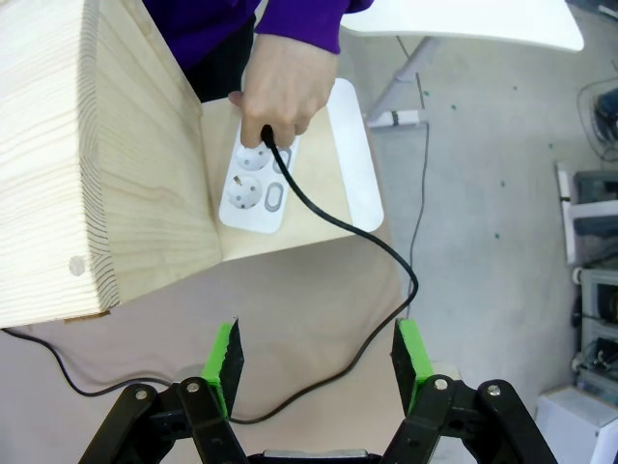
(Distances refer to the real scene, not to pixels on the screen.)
Point <138, 354> and point <160, 243> sit about 329 millimeters from each other.
Going straight from point <464, 190> to point <258, 282> covers 1252 millimeters.
Taking depth into account, point <279, 429> and point <564, 96> are 2096 millimeters apart.
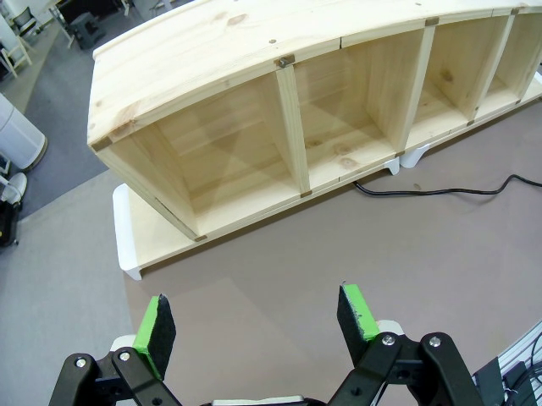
Point <419, 161> and point <283, 42> sit about 412 millimeters from each other.
Going straight from point <231, 81> to point <52, 74> covers 2770 millimeters.
Taking depth into account, point <27, 230> and point <204, 254> are 1305 millimeters apart.
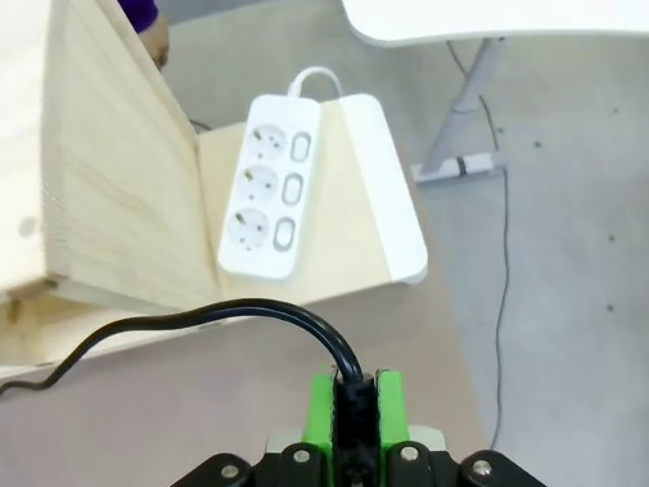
Point <638, 347> and point <323, 34> sit about 1574 millimeters from each other.
Going straight from point <644, 181> to point <48, 115> covers 1844 millimeters.
Taking depth into account, point <384, 79> and point <359, 192> are 1218 millimeters apart.
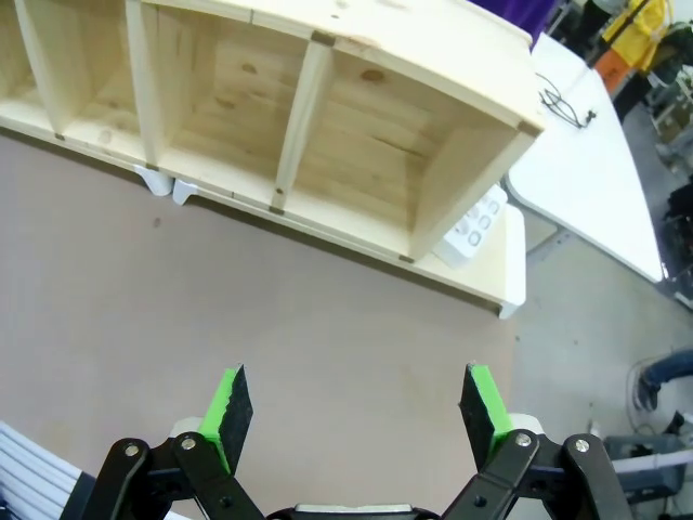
Point <159, 73> and point <305, 345> sit about 386 millimeters from each other.
Going straight from point <523, 376> to point <271, 93> covers 1624 millimeters.
Taking depth into account, point <67, 177> and point <172, 108> are 229 millimeters apart.
